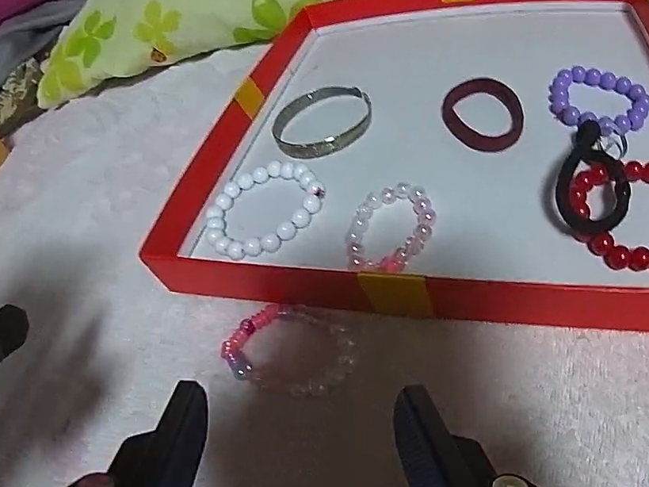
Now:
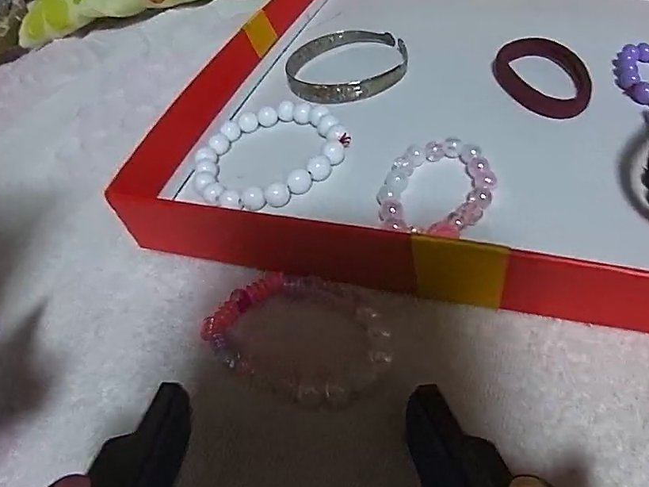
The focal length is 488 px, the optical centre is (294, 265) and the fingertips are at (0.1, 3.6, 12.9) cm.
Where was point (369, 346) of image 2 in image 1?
[339, 353]
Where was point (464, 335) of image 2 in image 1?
[409, 339]
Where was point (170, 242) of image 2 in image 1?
[192, 287]
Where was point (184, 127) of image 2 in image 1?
[195, 190]
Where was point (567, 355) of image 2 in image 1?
[490, 348]
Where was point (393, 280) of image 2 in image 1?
[355, 304]
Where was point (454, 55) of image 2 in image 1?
[411, 102]
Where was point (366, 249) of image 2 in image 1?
[330, 286]
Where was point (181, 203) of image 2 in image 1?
[198, 259]
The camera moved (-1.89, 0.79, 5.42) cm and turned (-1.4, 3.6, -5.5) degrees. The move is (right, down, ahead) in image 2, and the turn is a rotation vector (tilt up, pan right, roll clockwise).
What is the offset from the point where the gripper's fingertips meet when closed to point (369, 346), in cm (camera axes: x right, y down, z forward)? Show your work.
Match in image 1: (339, 353)
Lens distortion: small
With the camera's turn undone = (339, 353) rotated by (1.4, -3.6, 5.5) degrees = (300, 343)
Shift in x = 300 - 369 = -69 px
Pixels from centre = 300 - 294 = 6 px
Depth = (focal length * move right - pixels from centre * move ahead) / shift = (488 * (-1.89) - 6 * 5.42) / (-69) = (-922.32 - 32.52) / (-69) = -954.84 / (-69) = 13.8 cm
Right of the camera = (x - centre x) * depth / focal length = (369 - 294) * 13.8 / 488 = 2.1 cm
Down from the camera = (y - centre y) * depth / focal length = (346 - 265) * 13.8 / 488 = 2.3 cm
Offset = (right, down, depth) - fingertips = (2.1, 2.3, 13.8) - (0.1, 3.6, 12.9) = (2.0, -1.3, 0.9) cm
Would the fingertips close on that exact spot? maybe
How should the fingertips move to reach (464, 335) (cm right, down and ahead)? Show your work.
Match in image 1: (409, 339)
Lens distortion: small
With the camera's turn undone = (409, 339) rotated by (1.4, -3.6, 5.5) degrees = (370, 335)
Shift in x = 370 - 464 = -94 px
Pixels from centre = 370 - 294 = 76 px
Depth = (focal length * move right - pixels from centre * move ahead) / shift = (488 * (-1.89) - 76 * 5.42) / (-94) = (-922.32 - 411.92) / (-94) = -1334.24 / (-94) = 14.2 cm
Right of the camera ≈ 5.2 cm
Down from the camera ≈ 2.1 cm
Offset = (right, down, depth) - fingertips = (5.2, 2.1, 14.2) - (0.1, 3.6, 12.9) = (5.1, -1.5, 1.3) cm
Would the fingertips close on that exact spot? no
